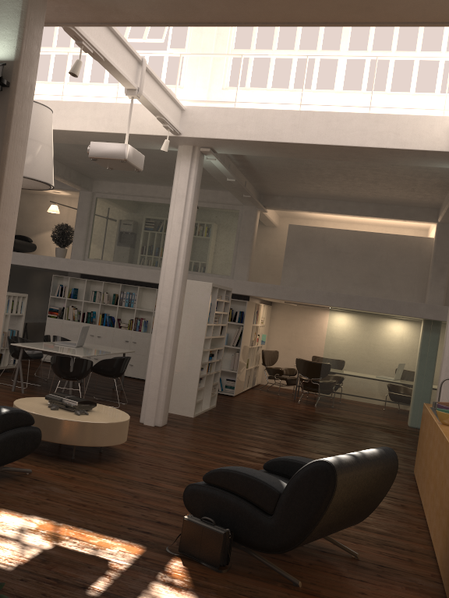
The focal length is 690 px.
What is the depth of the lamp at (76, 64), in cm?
779.7
